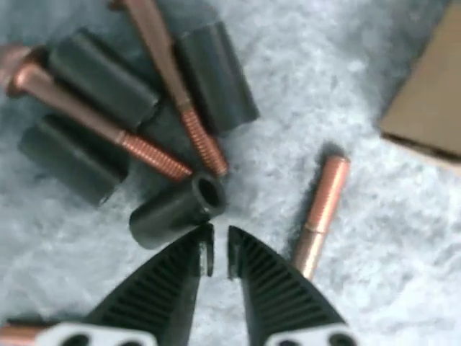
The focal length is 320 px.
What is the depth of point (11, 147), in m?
0.123
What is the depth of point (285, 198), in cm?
12.8
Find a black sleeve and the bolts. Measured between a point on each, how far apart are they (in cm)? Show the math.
Black sleeve: pixel (177, 209), depth ≈ 11.1 cm
Bolts: pixel (148, 151), depth ≈ 11.7 cm
Offset in the image plane ≈ 2.3 cm
Depth offset = 11.7 - 11.1 = 0.6 cm
Straight-line distance = sqrt(offset in the image plane^2 + depth offset^2) = sqrt(2.3^2 + 0.6^2) = 2.4 cm
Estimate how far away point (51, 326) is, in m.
0.143
